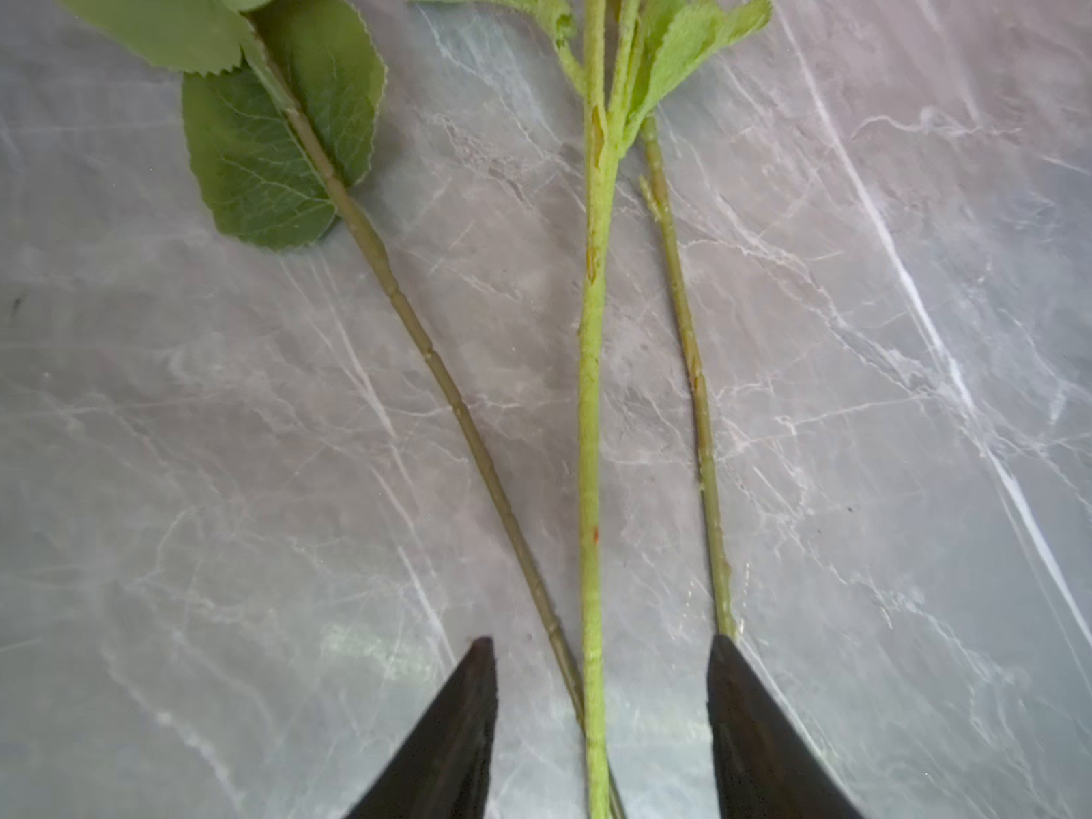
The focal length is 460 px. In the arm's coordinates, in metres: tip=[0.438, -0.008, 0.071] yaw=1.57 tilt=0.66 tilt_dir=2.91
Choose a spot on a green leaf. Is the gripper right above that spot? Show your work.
Green leaf: pixel (185, 35)
Where the gripper would land: (569, 601)
Offset right in the picture ≈ -0.114 m
Offset up in the picture ≈ 0.154 m
Picture right, in the arm's axes = (cos(yaw), sin(yaw)) = (cos(1.57), sin(1.57)) = (0.001, 1.000)
Picture up, in the arm's axes = (-sin(yaw), cos(yaw)) = (-1.000, 0.001)
Move = offset right × picture right + offset up × picture up = -0.114 × (0.001, 1.000) + 0.154 × (-1.000, 0.001) = (-0.154, -0.114) m
Goal = tip + move = (0.438, -0.008) + (-0.154, -0.114) = (0.284, -0.122) m
Distance to move = √((-0.154)² + (-0.114)²) = 0.192 m
Lined up (within 0.02 m)? 0.192 ≥ 0.02, so no
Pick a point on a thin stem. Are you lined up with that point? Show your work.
Thin stem: pixel (658, 192)
Where the gripper would land: (569, 601)
Offset right in the picture ≈ 0.030 m
Offset up in the picture ≈ 0.133 m
Picture right, in the arm's axes = (cos(yaw), sin(yaw)) = (cos(1.57), sin(1.57)) = (0.001, 1.000)
Picture up, in the arm's axes = (-sin(yaw), cos(yaw)) = (-1.000, 0.001)
Move = offset right × picture right + offset up × picture up = 0.030 × (0.001, 1.000) + 0.133 × (-1.000, 0.001) = (-0.133, 0.030) m
Goal = tip + move = (0.438, -0.008) + (-0.133, 0.030) = (0.305, 0.022) m
Distance to move = √((-0.133)² + 0.030²) = 0.136 m
Lined up (within 0.02 m)? 0.136 ≥ 0.02, so no
